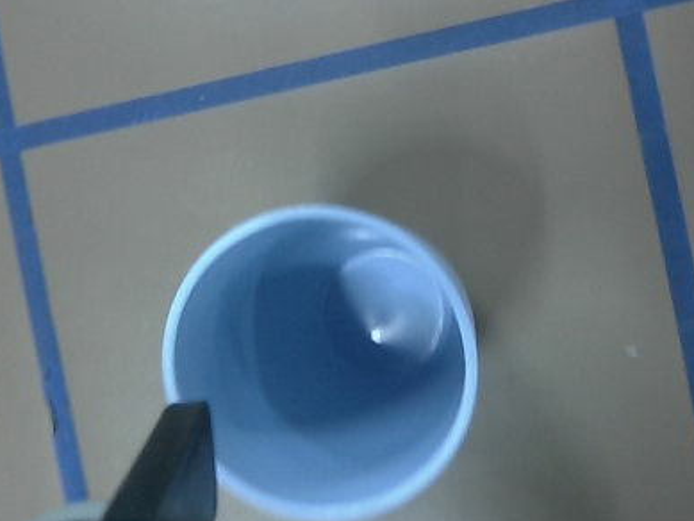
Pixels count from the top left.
**Tell me how far into the scene the cup at <322, 327> sits, measured from the camera. Report lengths in inches.**
11.8in

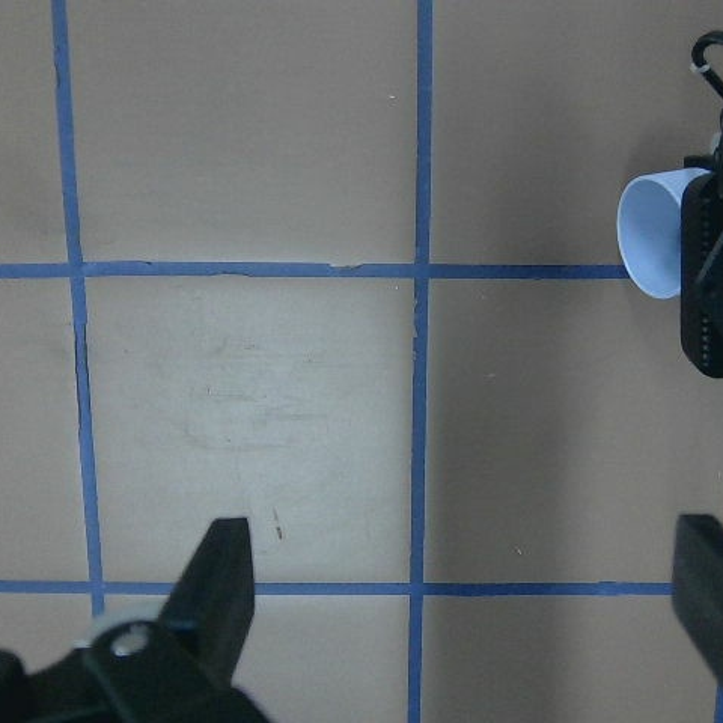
**Tell me how far into the scene the cup at <648, 211> sits, measured from the camera. Report lengths in inches.**
18.0in

